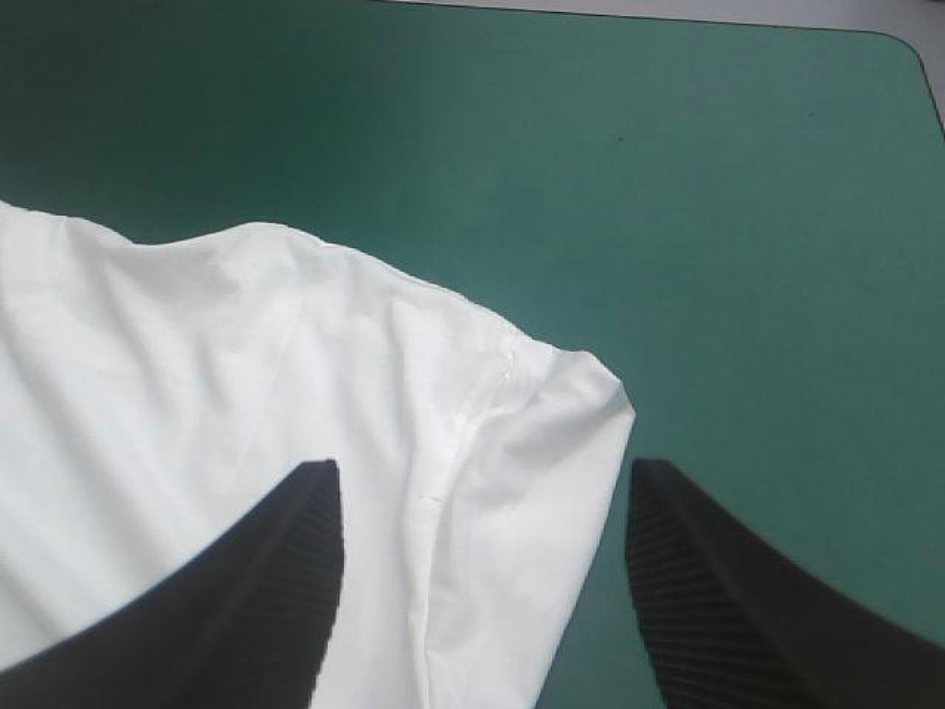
the cover at (340, 399) L/R = left
fingertip plane to the cover at (340, 399) = 25.8 cm
